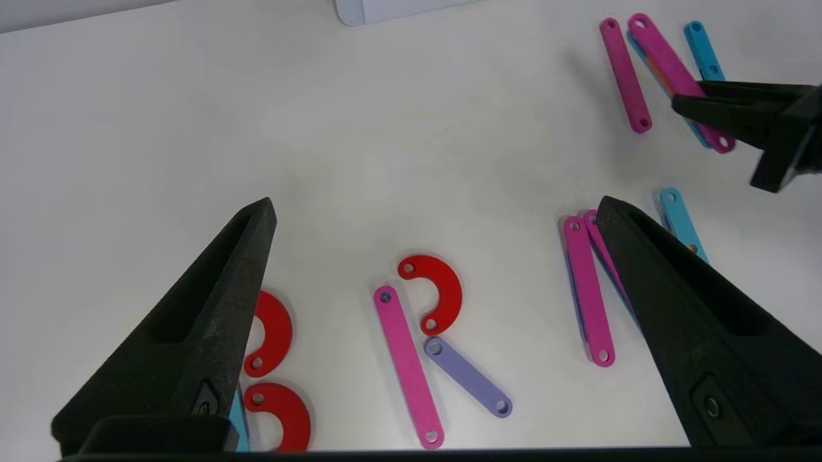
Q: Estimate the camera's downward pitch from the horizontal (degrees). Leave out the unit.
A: 76
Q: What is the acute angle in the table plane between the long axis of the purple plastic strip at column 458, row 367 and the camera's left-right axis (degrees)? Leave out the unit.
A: 41
